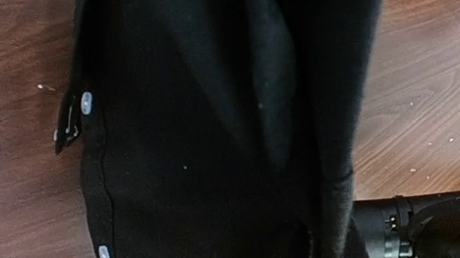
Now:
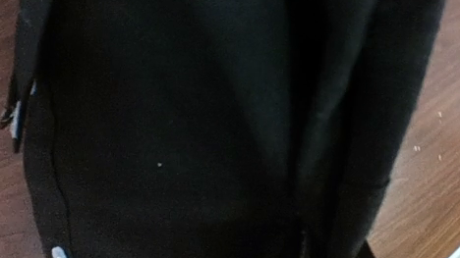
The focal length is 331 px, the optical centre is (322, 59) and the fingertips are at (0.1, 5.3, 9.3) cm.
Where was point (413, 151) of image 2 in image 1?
[410, 172]
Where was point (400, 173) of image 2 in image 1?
[400, 189]
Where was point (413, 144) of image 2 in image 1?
[410, 167]
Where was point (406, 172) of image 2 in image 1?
[405, 188]
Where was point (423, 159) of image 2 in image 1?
[416, 178]
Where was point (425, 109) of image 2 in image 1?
[419, 140]
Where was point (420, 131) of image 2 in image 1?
[415, 157]
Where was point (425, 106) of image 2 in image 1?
[419, 138]
